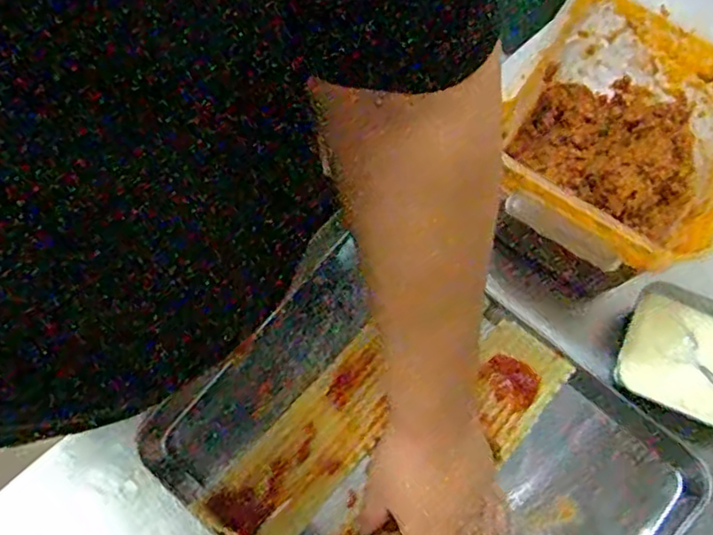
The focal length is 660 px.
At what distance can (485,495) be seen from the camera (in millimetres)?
470

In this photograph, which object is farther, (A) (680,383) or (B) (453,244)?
(A) (680,383)

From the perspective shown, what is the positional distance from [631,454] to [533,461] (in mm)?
82

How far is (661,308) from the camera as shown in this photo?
57.2 centimetres

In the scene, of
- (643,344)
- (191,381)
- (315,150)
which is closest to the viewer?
(315,150)

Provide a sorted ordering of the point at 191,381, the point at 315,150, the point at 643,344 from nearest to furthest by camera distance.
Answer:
the point at 315,150 → the point at 191,381 → the point at 643,344

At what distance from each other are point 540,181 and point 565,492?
0.934ft

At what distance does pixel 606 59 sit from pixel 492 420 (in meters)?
0.32

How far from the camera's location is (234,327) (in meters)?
0.50

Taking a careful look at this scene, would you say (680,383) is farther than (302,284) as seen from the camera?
Yes

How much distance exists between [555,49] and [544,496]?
376 mm

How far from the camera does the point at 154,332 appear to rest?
48.2 cm

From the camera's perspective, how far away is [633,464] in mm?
552

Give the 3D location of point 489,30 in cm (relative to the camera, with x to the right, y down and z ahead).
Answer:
(7.7, -13.6, 37.7)

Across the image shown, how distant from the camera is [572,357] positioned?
0.57 m

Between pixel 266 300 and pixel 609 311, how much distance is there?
0.32m

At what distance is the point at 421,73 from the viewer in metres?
0.41

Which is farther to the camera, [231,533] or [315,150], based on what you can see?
[231,533]

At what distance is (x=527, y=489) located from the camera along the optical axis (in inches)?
22.42

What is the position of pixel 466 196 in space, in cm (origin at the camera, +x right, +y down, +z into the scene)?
(7.7, -5.0, 46.1)

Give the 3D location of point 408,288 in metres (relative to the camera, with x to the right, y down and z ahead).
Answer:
(0.039, 0.015, 0.487)

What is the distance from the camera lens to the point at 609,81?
1.835ft

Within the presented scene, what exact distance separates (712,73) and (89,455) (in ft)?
1.94
